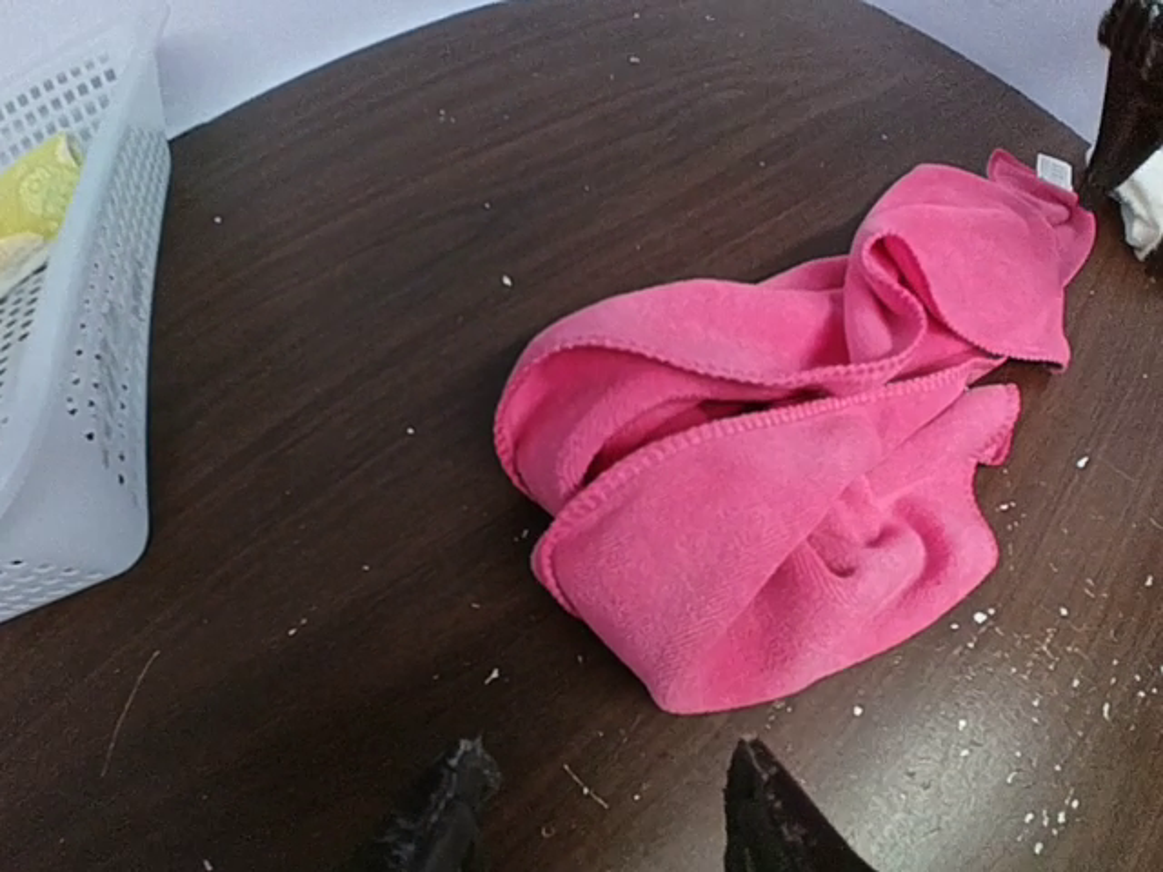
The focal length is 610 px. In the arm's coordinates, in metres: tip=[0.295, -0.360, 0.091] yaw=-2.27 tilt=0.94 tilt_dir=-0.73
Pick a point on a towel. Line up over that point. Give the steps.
Towel: at (749, 458)
Spot straight below the gripper: (590, 771)
Error right in the picture ≈ 0.040 m
Error up in the picture ≈ 0.078 m
Picture right, in the arm's axes = (cos(yaw), sin(yaw)) = (cos(-2.27), sin(-2.27)) = (-0.644, -0.765)
Picture up, in the arm's axes = (-sin(yaw), cos(yaw)) = (0.765, -0.644)
Move = error right × picture right + error up × picture up = 0.040 × (-0.644, -0.765) + 0.078 × (0.765, -0.644) = (0.034, -0.081) m
Goal = tip + move = (0.295, -0.360) + (0.034, -0.081) = (0.329, -0.441) m
Length of the move = √(0.034² + (-0.081)²) = 0.088 m
Already lined up (within 0.02 m)? 0.088 ≥ 0.02, so no
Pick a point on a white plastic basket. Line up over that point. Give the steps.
White plastic basket: at (75, 322)
Spot straight below the gripper: (590, 771)
Error right in the picture ≈ -0.158 m
Error up in the picture ≈ 0.100 m
Picture right, in the arm's axes = (cos(yaw), sin(yaw)) = (cos(-2.27), sin(-2.27)) = (-0.644, -0.765)
Picture up, in the arm's axes = (-sin(yaw), cos(yaw)) = (0.765, -0.644)
Move = error right × picture right + error up × picture up = -0.158 × (-0.644, -0.765) + 0.100 × (0.765, -0.644) = (0.178, 0.056) m
Goal = tip + move = (0.295, -0.360) + (0.178, 0.056) = (0.473, -0.304) m
Length of the move = √(0.178² + 0.056²) = 0.187 m
Already lined up (within 0.02 m)? 0.187 ≥ 0.02, so no
